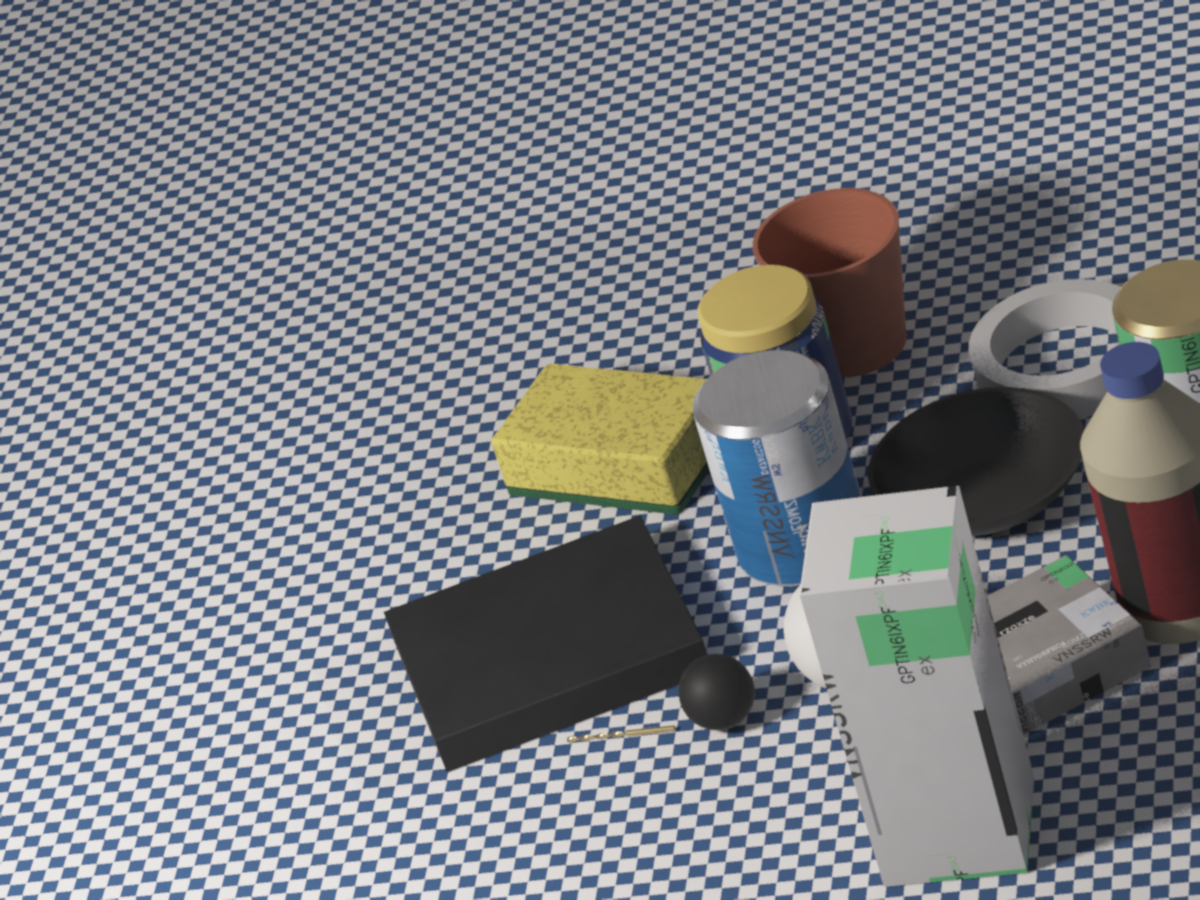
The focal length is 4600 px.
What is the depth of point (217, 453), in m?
2.71
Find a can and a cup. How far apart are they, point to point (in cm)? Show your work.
Can: pixel (773, 456), depth ≈ 241.7 cm
Cup: pixel (845, 269), depth ≈ 255.5 cm
Difference in the image plane ≈ 11.3 cm
Depth difference = 255.5 − 241.7 = 13.8 cm
Straight-line distance = √(difference in the image plane² + depth difference²) = √(11.3² + 13.8²) = 17.8 cm
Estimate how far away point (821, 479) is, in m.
2.44
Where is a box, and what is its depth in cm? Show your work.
Pixel: (1063, 641)
Edge pixels: (1005, 665), (1120, 605)
Apparent size = √((1120 − 1005)² + (665 − 605)²) = 130 px
True size ≈ 6.8 cm
Distance = focal length × true size / apparent size = 4600 × 6.8 / 130 = 240.6 cm
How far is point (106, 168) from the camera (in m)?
3.00
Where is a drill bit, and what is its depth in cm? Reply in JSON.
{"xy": [626, 733], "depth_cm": 240.9}
